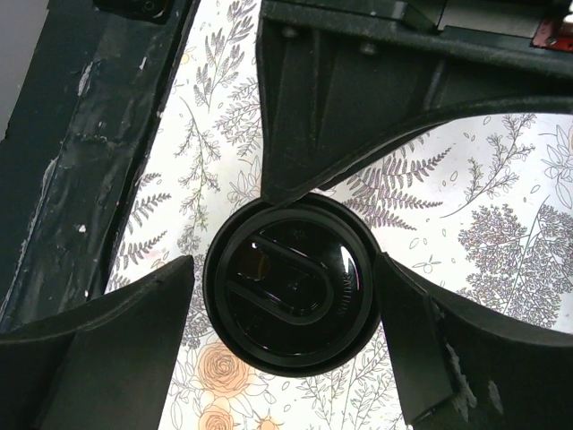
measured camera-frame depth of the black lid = 0.16 metres
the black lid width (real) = 0.08 metres
